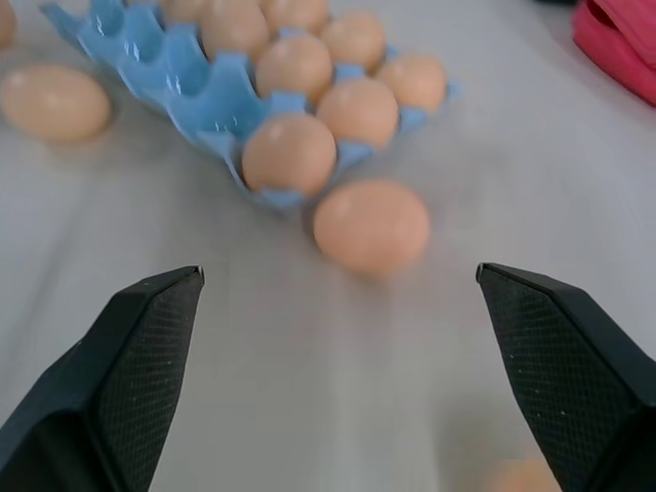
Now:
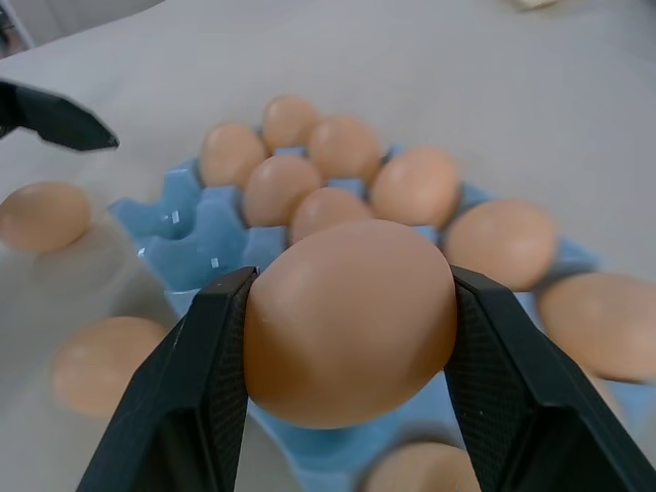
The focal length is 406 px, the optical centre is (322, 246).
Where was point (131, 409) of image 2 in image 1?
on the gripper
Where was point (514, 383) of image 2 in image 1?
on the gripper
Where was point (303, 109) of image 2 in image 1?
out of view
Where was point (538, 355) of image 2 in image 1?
on the gripper
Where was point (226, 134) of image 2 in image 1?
out of view
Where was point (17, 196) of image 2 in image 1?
out of view
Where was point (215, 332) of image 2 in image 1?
on the gripper
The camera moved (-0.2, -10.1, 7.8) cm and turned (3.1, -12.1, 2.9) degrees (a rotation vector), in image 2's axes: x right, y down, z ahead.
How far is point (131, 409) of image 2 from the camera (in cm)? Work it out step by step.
Match in image 1: it moves with the camera, so can't triangulate
Depth by eye ≈ 6.1 cm
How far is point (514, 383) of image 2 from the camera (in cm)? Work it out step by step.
Match in image 1: it moves with the camera, so can't triangulate
Depth by eye ≈ 6.0 cm
